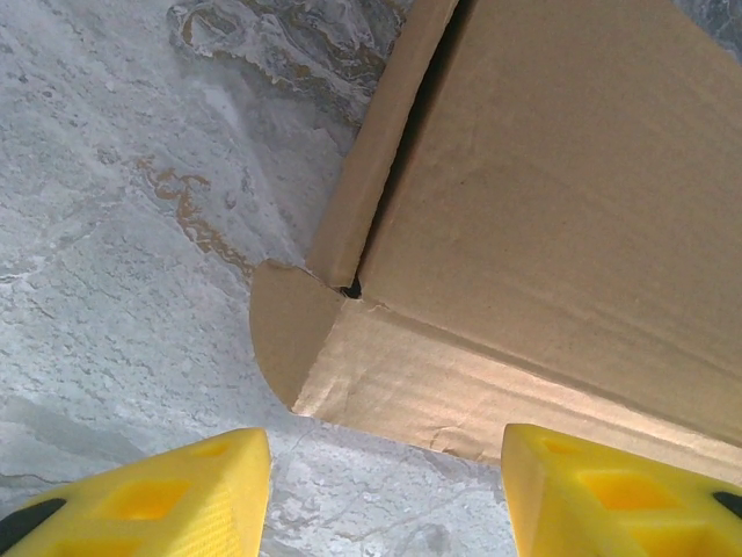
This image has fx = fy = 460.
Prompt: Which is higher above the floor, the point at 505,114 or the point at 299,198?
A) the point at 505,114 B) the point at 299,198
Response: A

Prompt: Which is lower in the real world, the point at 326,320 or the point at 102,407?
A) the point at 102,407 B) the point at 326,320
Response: A

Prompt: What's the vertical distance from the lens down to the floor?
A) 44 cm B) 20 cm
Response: B

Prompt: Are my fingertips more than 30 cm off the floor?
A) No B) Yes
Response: A

